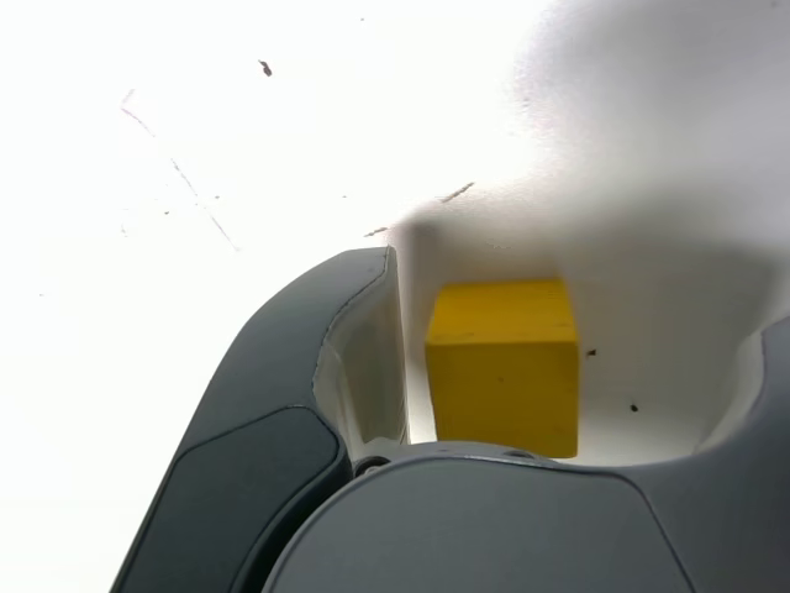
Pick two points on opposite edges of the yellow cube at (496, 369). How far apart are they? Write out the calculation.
Physical span ≈ 3.9 cm
Edges: (427, 369), (578, 369)
Span in the image = 578 − 427 = 151 px
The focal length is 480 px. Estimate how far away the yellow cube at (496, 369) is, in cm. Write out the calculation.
Depth = focal length × physical span ÷ span in the image = 480 × 3.9 ÷ 151 = 12.4 cm
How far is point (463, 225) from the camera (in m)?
0.155
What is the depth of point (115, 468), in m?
0.254
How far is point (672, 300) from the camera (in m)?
0.151
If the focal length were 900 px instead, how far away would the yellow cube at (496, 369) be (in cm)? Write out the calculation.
Depth = focal length × physical span ÷ span in the image = 900 × 3.9 ÷ 151 = 23.2 cm
